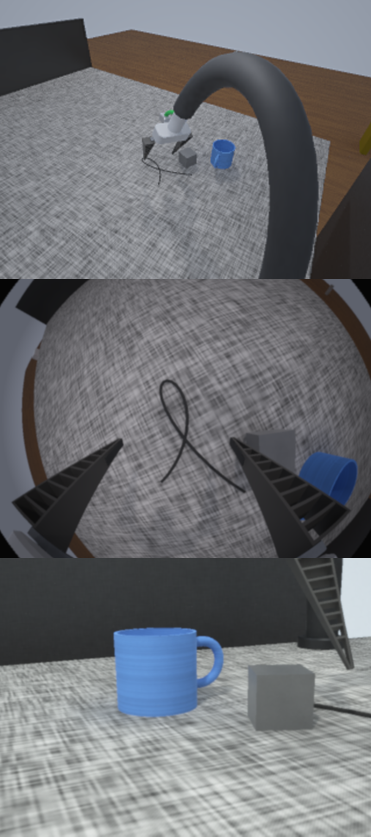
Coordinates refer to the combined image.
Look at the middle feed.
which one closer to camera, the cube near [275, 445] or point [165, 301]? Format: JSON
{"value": "cube near [275, 445]"}
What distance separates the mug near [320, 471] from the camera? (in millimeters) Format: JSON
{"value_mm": 104}
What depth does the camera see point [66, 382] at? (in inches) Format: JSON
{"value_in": 9.2}
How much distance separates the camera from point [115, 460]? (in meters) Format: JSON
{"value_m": 0.196}
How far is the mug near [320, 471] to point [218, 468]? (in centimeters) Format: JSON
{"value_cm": 15.0}
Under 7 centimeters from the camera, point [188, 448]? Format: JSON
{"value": false}
